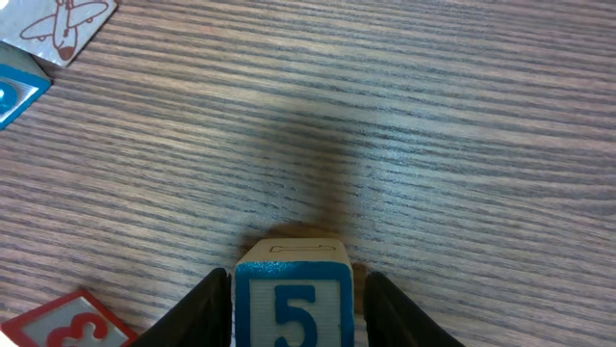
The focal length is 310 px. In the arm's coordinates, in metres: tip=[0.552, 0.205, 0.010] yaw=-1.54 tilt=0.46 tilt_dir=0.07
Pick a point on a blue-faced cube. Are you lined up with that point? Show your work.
Blue-faced cube: at (294, 271)
Where the gripper would land: (304, 286)
Offset right in the image ≈ -0.003 m
Offset up in the image ≈ 0.010 m
Image right, in the arm's axes = (cos(yaw), sin(yaw)) = (cos(-1.54), sin(-1.54)) = (0.031, -1.000)
Image up, in the arm's axes = (-sin(yaw), cos(yaw)) = (1.000, 0.031)
Move = offset right × image right + offset up × image up = -0.003 × (0.031, -1.000) + 0.010 × (1.000, 0.031) = (0.010, 0.003) m
Goal = tip + move = (0.552, 0.205) + (0.010, 0.003) = (0.562, 0.208) m
Length of the move = √(0.010² + 0.003²) = 0.010 m
Lined up (within 0.02 m)? 0.010 < 0.02, so yes
